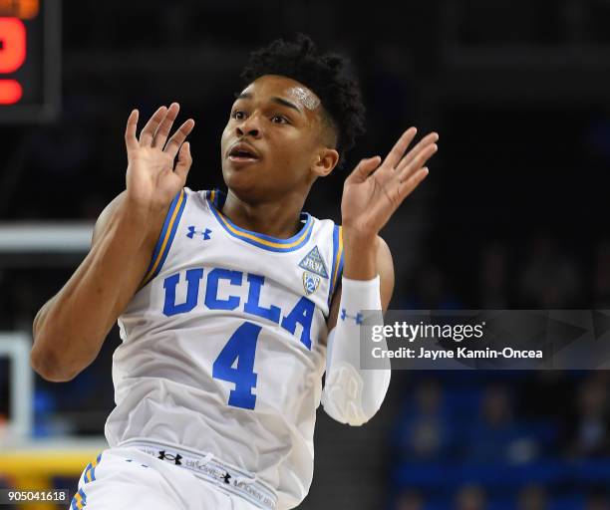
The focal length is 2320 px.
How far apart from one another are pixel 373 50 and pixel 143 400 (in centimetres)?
1572

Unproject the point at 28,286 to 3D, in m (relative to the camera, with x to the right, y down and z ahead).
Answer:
(-1.73, 0.20, 14.52)

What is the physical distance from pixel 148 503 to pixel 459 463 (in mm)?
11394

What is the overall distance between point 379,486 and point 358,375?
11.6 meters

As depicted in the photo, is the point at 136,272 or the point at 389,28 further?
the point at 389,28

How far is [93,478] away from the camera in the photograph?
6246 millimetres

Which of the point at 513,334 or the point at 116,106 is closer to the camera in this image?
the point at 513,334

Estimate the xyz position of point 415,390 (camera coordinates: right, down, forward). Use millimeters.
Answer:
(882, 1089, 18594)

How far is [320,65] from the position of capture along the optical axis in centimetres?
738

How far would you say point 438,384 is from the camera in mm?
18609

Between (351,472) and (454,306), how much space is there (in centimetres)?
157

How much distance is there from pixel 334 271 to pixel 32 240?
471 centimetres

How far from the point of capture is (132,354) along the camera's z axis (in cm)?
658

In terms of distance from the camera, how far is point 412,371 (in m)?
18.6

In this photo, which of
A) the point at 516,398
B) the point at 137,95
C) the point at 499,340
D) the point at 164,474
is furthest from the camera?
the point at 137,95

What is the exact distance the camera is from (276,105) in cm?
703

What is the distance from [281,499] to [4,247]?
5.10 metres

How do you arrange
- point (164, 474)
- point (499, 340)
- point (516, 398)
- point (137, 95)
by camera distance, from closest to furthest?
point (164, 474) → point (499, 340) → point (516, 398) → point (137, 95)

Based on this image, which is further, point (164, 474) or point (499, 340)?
point (499, 340)

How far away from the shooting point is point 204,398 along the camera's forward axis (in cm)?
640

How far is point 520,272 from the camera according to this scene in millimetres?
19734

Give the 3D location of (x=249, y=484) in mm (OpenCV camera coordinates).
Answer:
(-154, 640, 6465)

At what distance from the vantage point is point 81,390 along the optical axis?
15.9 metres
